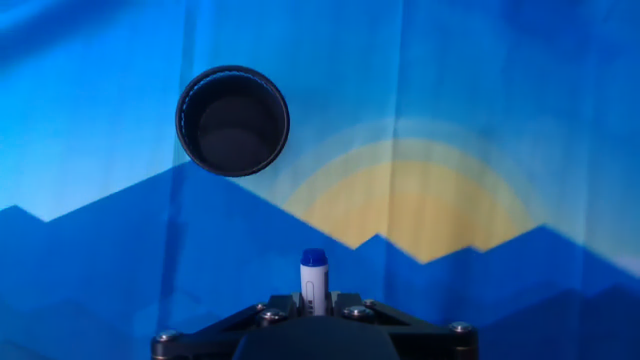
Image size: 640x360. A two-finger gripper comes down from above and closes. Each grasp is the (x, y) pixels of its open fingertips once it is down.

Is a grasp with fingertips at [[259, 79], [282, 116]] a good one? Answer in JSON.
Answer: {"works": false, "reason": "too_narrow"}

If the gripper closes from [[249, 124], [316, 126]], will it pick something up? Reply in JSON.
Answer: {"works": true}

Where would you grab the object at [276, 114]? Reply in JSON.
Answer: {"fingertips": [[254, 111], [287, 84]]}

